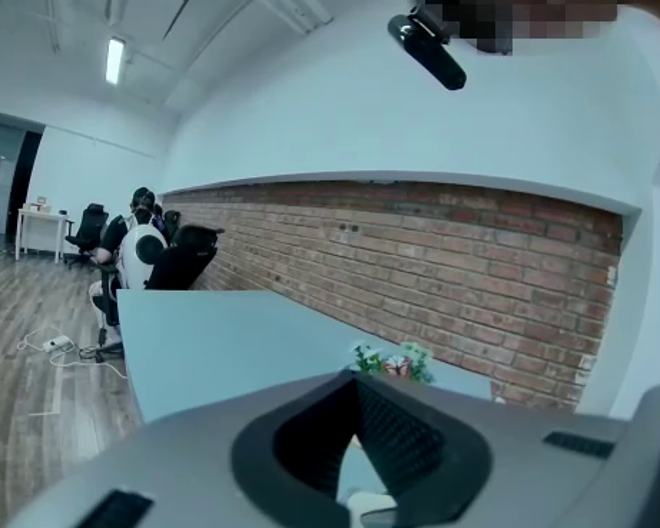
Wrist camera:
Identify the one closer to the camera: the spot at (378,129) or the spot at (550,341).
Of the spot at (378,129) and the spot at (550,341), the shallower in depth is the spot at (550,341).
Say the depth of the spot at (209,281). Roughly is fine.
In this image, the depth of the spot at (209,281) is roughly 189 centimeters.
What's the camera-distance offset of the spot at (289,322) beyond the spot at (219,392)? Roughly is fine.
The spot at (289,322) sits deeper in the scene than the spot at (219,392), by 48 centimeters.
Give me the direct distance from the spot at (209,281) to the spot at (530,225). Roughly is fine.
The spot at (530,225) lies at a distance from the spot at (209,281) of about 226 centimeters.
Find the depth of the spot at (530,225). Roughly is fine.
The distance from the camera to the spot at (530,225) comes out to 55 centimeters.
